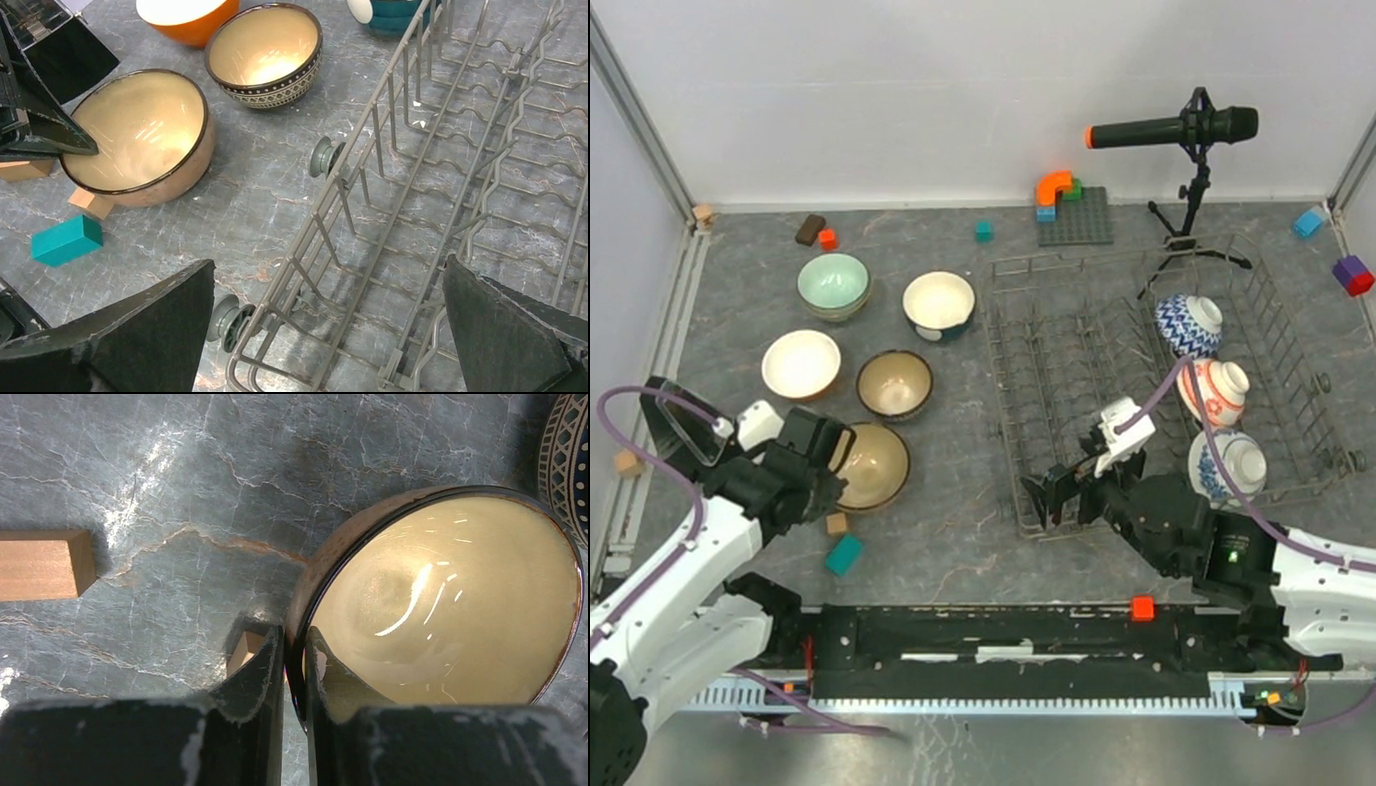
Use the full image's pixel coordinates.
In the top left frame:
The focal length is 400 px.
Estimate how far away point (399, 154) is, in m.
0.357
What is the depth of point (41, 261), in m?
0.351
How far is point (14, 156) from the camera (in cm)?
30.8
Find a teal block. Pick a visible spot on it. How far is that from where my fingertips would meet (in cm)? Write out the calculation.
Where the fingertips would meet: at (328, 267), depth ≈ 15.0 cm
Teal block: at (66, 240), depth ≈ 34.5 cm
Forward = object depth - fingertip depth = 34.5 - 15.0 = 19.5 cm
Right of the fingertips ≈ -23.0 cm
Down from the fingertips ≈ -0.1 cm
Straight-line distance = √(forward² + right² + down²) = √(19.5² + (-23.0)² + (-0.1)²) = 30.2 cm
